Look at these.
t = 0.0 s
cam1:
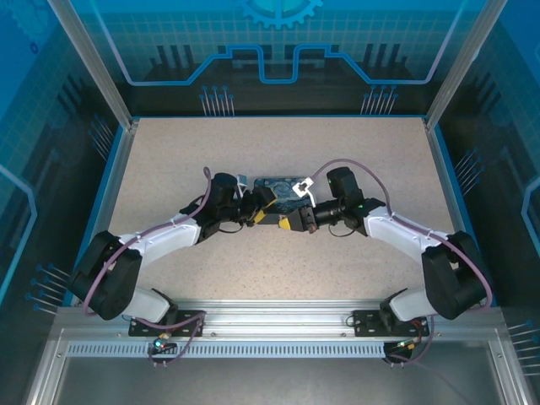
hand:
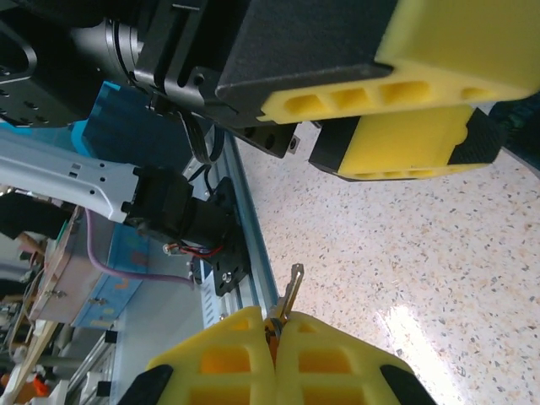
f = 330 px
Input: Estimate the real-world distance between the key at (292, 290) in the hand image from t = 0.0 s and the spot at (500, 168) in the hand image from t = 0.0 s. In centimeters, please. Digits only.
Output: 19.8
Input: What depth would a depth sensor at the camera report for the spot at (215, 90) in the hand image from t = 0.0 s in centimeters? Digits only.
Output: 8.1
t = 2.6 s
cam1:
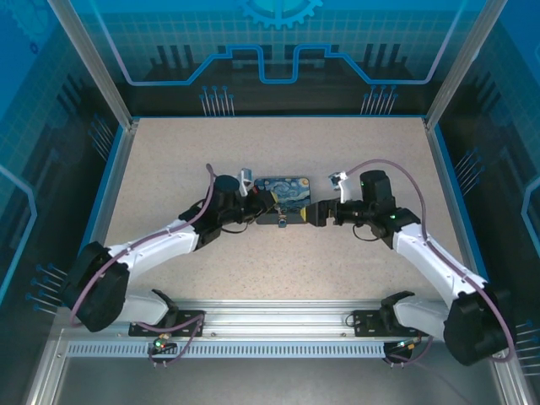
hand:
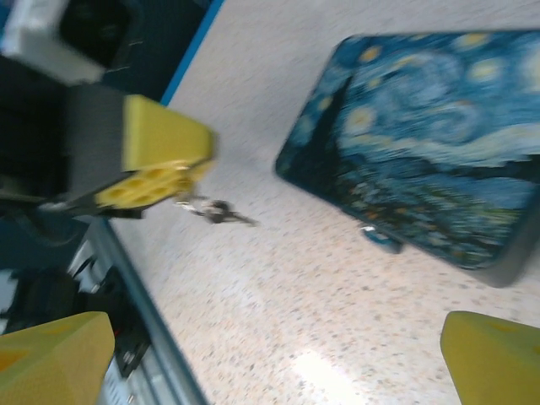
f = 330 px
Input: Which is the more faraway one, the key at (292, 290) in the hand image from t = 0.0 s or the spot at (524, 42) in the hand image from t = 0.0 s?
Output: key at (292, 290) in the hand image from t = 0.0 s
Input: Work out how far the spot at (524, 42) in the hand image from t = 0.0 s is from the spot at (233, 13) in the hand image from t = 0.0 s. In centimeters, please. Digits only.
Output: 6.8
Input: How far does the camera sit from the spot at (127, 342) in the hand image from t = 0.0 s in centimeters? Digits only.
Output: 68.5
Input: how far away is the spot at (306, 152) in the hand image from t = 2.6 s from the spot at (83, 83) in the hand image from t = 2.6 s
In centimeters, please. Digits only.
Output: 15.3
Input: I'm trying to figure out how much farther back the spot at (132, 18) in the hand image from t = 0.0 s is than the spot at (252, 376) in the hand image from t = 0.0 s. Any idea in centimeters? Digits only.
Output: 7.7
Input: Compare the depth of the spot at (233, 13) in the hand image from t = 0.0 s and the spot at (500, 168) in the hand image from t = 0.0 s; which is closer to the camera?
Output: spot at (233, 13) in the hand image from t = 0.0 s
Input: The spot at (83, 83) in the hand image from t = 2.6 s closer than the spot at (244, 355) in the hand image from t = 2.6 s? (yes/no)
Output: Yes
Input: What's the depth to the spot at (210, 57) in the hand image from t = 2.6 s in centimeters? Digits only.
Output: 61.0
